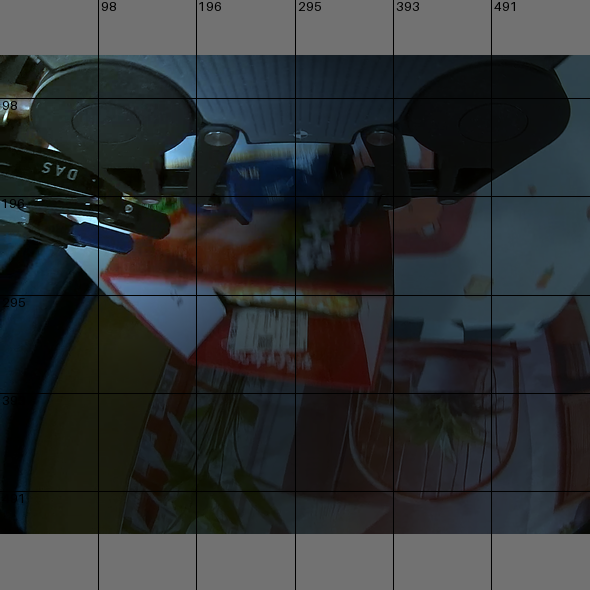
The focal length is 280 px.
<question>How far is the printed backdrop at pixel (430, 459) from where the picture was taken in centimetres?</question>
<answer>approximately 42.1 cm</answer>
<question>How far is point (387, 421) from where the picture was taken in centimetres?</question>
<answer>approximately 49.6 cm</answer>
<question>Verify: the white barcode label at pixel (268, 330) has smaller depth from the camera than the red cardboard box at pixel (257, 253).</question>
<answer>no</answer>
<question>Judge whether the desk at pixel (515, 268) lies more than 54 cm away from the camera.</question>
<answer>no</answer>
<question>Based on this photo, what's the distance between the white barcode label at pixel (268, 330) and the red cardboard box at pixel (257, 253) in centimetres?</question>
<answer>approximately 22.0 cm</answer>
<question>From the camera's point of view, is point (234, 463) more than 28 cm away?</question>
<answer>yes</answer>
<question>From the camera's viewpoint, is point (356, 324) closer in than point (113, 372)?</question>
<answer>yes</answer>
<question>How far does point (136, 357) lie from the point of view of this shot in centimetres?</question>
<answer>approximately 69.0 cm</answer>
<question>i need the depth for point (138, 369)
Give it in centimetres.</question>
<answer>approximately 66.5 cm</answer>
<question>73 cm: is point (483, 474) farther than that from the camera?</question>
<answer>no</answer>
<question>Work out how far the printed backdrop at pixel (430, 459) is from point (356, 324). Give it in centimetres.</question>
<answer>approximately 33.9 cm</answer>
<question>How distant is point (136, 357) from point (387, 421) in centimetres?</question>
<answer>approximately 69.8 cm</answer>
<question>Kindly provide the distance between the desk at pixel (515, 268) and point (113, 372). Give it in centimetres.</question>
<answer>approximately 98.4 cm</answer>
